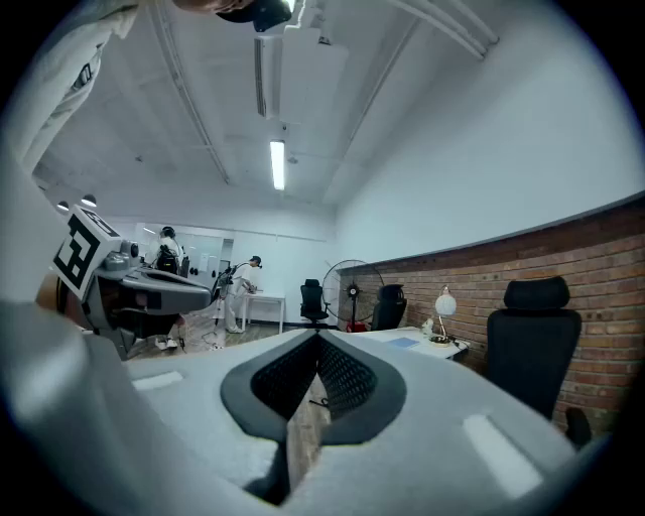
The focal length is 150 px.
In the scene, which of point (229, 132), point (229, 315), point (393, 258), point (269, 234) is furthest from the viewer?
point (269, 234)

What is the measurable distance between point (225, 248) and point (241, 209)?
3.486 feet

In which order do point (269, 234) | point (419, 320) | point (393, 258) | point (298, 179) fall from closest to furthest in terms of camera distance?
point (419, 320) < point (393, 258) < point (298, 179) < point (269, 234)

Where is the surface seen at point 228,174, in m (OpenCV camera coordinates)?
(-2.176, -1.922, 3.062)

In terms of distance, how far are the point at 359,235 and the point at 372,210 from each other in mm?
559

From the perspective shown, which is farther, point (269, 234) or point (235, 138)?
point (269, 234)

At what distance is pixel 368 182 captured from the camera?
2.383 m

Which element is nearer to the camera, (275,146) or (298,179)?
(275,146)

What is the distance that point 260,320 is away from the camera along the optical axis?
3.224 meters

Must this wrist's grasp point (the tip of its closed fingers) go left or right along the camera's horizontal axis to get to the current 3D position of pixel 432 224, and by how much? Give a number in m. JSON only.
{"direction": "right", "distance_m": 0.977}

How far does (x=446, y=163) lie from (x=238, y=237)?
154.72 inches

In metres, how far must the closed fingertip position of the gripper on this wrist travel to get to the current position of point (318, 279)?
3.514

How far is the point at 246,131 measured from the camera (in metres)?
1.964

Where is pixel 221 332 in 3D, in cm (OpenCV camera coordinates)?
(-187.9, 143.9, 244.1)

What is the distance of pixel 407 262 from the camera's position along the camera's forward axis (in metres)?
1.622

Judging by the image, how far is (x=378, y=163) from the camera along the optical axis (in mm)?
2054

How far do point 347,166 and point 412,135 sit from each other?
1.327 metres

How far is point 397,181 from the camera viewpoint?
1627 mm

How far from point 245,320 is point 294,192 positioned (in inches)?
125.30

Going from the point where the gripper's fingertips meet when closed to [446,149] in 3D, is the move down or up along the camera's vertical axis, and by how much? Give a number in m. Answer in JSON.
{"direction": "up", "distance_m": 0.944}

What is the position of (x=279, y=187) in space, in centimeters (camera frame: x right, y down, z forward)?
(-81.9, -136.9, 287.9)

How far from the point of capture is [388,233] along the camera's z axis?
181.8 cm

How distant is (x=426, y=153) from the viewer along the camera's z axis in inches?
44.81

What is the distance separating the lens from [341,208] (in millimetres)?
3813

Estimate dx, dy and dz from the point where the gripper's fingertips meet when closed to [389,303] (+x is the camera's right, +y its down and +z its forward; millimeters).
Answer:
(584, 347, 1087)

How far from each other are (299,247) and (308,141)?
2.229 meters

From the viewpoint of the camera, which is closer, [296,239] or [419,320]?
[419,320]
